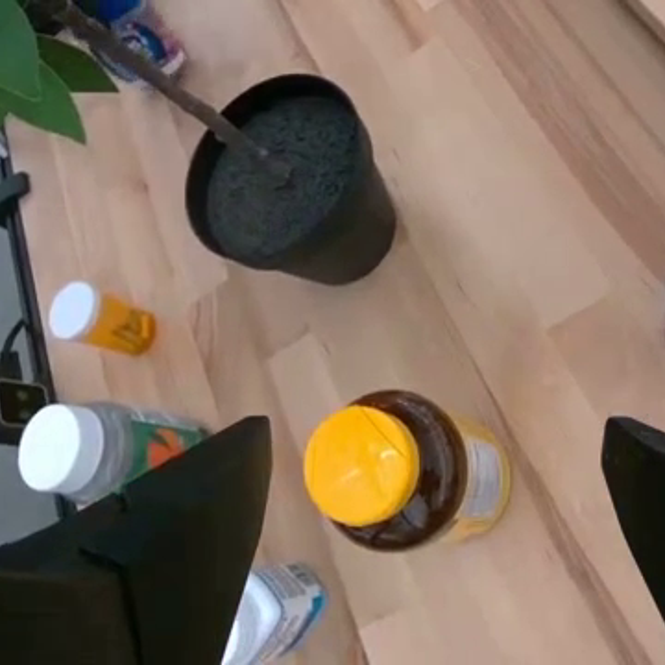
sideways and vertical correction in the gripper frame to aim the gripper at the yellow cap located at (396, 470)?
left 0.8 centimeters, then down 7.6 centimeters
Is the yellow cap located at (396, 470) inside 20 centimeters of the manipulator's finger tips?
yes
